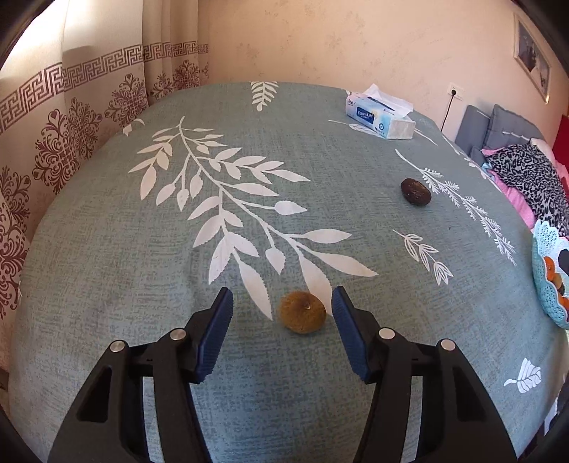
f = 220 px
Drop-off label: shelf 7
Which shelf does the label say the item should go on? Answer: Shelf 7
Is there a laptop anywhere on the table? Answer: No, there isn't.
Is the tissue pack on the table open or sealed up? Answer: It is open, with a white tissue sticking out of the top.
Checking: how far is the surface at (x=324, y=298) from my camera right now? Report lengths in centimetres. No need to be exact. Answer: Around 14 centimetres
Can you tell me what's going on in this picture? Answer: Black gripper fingers are positioned on either side of a small round brown object on a grey-green leaf-print tablecloth, with a dark brown object, a tissue pack and part of a bowl of fruit further away.
